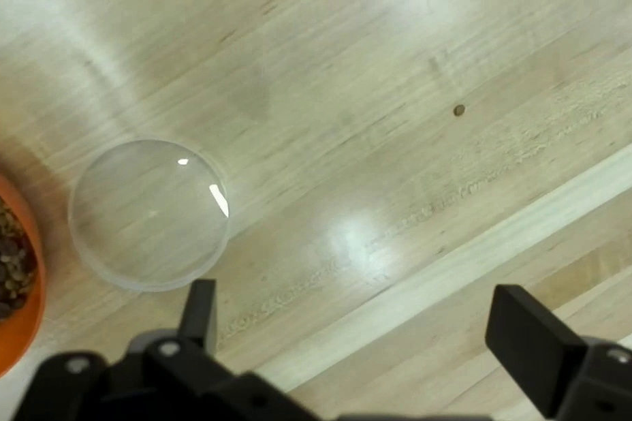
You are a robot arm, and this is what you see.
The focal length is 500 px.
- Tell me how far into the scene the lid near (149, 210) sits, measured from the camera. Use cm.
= 24.6
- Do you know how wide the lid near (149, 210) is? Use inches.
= 3.0
